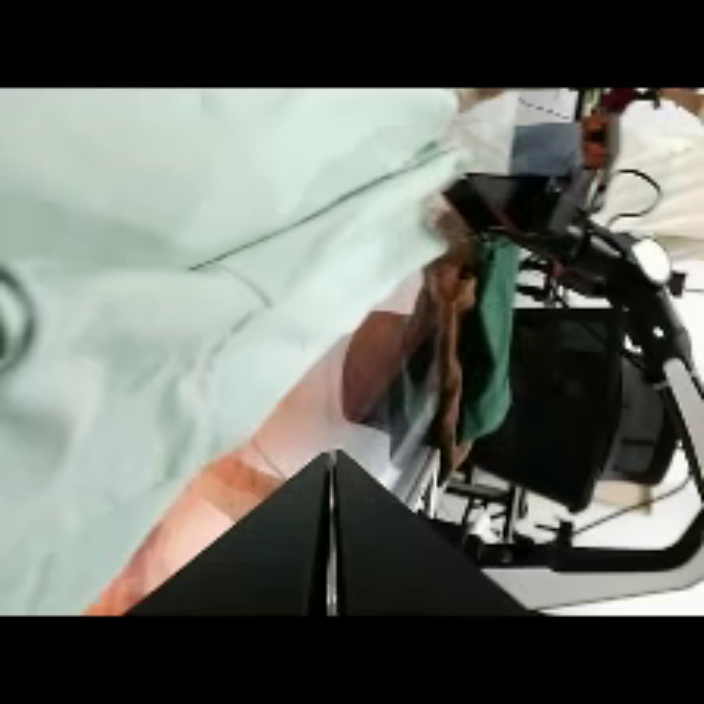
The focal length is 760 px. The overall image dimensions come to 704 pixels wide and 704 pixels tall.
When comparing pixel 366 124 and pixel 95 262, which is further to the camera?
pixel 366 124

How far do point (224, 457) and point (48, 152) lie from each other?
0.215 m

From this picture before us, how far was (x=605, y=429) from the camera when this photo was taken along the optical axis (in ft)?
5.795

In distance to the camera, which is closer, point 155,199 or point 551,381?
point 155,199

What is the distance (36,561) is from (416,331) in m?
0.612

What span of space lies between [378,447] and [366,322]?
0.605ft

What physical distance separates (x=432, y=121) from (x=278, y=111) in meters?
0.257

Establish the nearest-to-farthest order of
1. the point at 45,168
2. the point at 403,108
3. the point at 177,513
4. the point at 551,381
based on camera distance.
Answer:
the point at 45,168, the point at 177,513, the point at 403,108, the point at 551,381

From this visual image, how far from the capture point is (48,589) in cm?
29.1

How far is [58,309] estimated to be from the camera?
26.1 cm

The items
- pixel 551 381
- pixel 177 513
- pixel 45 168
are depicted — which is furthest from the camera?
pixel 551 381

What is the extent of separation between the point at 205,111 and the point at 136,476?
0.159 metres

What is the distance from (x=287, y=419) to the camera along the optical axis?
50.7 cm

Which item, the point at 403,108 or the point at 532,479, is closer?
the point at 403,108

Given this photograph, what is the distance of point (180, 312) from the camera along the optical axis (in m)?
0.334

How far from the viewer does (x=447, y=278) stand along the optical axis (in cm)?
93.6

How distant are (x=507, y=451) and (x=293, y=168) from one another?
1.607m

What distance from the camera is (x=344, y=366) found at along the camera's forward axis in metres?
0.608

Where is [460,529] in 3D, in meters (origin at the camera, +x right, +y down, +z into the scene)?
(0.157, 0.196, 0.893)

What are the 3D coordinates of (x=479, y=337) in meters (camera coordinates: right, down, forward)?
(0.204, -0.035, 1.020)

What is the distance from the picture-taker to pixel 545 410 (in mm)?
1845

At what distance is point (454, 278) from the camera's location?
952 mm

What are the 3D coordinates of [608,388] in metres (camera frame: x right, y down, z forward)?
(0.653, 0.056, 1.759)
